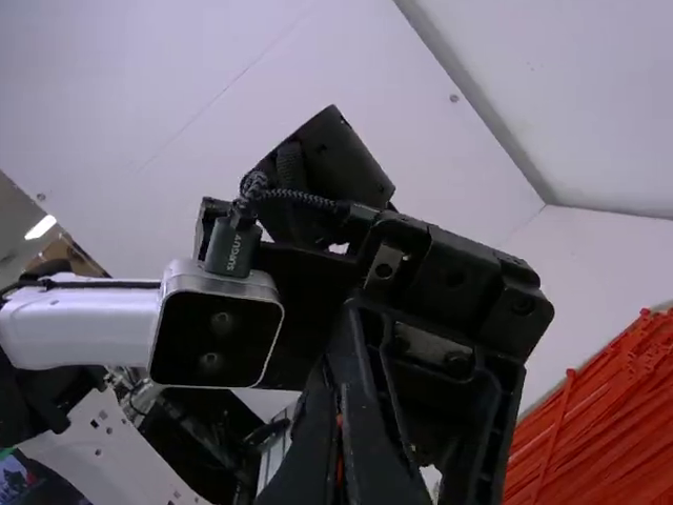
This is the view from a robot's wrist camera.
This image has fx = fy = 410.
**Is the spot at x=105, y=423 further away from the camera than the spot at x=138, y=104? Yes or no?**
no

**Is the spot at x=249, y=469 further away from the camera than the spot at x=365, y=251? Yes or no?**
yes

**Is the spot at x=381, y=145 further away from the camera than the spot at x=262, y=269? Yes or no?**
yes

